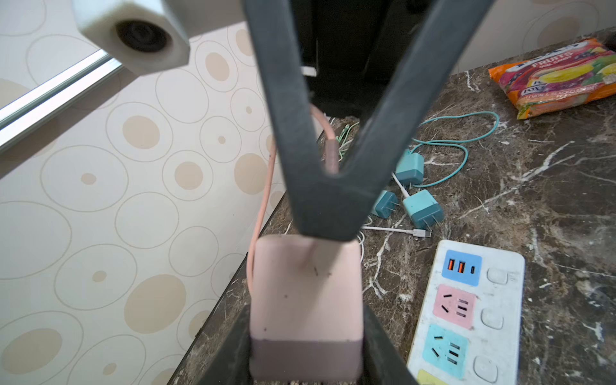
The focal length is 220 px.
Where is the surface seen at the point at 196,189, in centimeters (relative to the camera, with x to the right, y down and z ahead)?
(-24.7, -0.8, 48.8)

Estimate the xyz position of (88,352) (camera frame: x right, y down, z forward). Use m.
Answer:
(-0.370, 0.254, 0.365)

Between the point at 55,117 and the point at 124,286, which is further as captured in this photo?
the point at 124,286

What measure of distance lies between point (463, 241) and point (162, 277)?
0.538 meters

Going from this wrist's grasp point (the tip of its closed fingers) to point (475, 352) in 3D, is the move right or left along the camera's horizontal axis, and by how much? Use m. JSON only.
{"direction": "right", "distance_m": 0.157}

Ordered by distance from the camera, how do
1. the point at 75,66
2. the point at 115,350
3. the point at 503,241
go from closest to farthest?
the point at 503,241
the point at 75,66
the point at 115,350

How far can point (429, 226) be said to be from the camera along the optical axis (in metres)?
0.323

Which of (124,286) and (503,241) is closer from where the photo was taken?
(503,241)

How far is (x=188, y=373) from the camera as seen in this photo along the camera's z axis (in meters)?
0.400

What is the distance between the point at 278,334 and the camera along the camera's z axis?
0.074 metres

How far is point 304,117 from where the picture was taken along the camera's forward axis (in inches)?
1.91

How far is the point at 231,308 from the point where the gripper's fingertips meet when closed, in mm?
420

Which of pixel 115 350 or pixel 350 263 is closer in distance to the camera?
pixel 350 263

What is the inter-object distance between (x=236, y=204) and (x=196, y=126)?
194 millimetres

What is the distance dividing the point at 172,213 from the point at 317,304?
47.4 centimetres

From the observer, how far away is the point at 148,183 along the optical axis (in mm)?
422

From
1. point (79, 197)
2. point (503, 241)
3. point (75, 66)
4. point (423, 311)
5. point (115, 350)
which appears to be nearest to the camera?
point (423, 311)

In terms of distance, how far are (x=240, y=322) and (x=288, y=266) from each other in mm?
29

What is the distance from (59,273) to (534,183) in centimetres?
70.8

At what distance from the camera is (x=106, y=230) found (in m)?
0.380

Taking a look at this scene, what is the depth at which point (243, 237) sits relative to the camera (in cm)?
56.9

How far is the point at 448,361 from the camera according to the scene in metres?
0.203

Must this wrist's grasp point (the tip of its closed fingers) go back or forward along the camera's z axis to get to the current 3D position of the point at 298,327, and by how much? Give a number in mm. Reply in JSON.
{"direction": "back", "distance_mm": 20}

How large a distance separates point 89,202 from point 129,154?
0.097m

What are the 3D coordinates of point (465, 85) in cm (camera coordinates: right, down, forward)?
(35.7, -22.5, 48.0)

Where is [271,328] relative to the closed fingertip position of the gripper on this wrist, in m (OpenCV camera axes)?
(-0.011, -0.007, -0.020)

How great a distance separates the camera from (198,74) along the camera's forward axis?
48.3 cm
